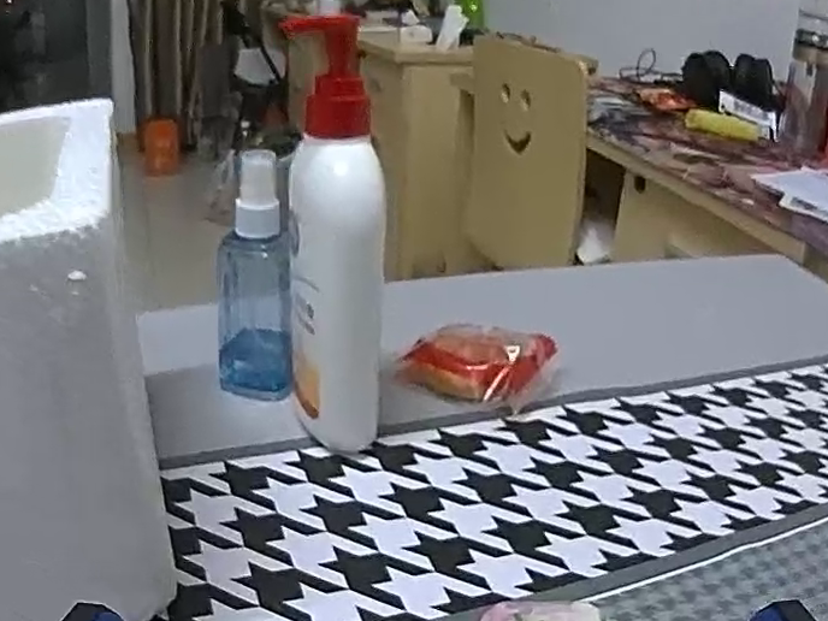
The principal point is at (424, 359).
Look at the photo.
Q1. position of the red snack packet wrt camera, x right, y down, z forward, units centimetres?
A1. (2.2, -1.6, 39.3)

